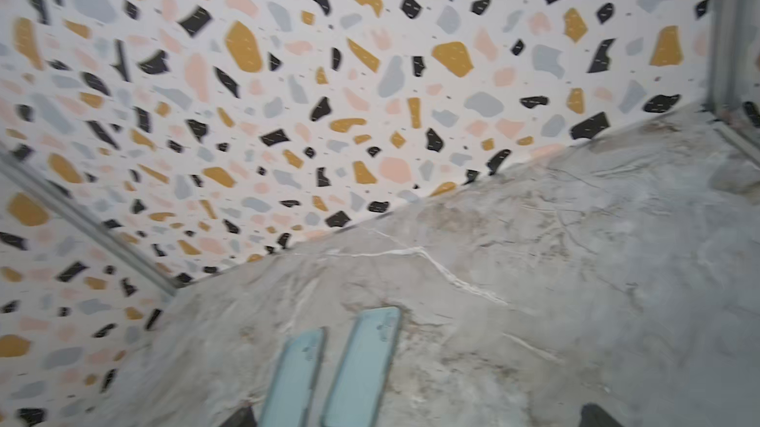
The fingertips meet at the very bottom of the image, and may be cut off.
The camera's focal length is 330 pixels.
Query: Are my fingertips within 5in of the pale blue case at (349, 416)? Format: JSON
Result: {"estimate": false}
